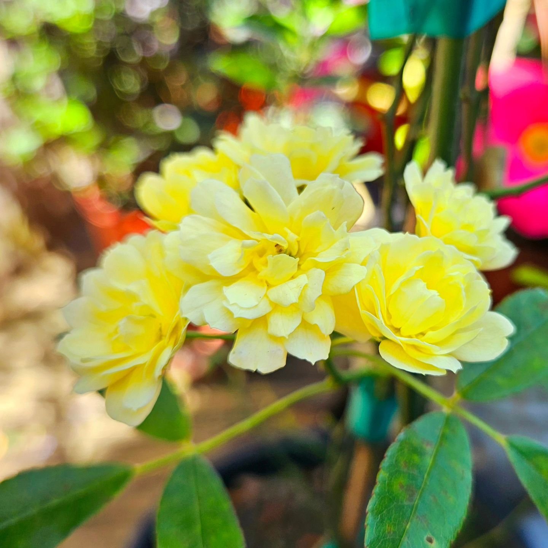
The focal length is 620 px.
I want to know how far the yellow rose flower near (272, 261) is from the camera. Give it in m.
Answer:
0.083m
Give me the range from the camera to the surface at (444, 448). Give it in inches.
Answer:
3.7in
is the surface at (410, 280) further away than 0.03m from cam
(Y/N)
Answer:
Y
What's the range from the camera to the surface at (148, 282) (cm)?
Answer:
8.9cm
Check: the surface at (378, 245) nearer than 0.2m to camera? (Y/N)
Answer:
Y
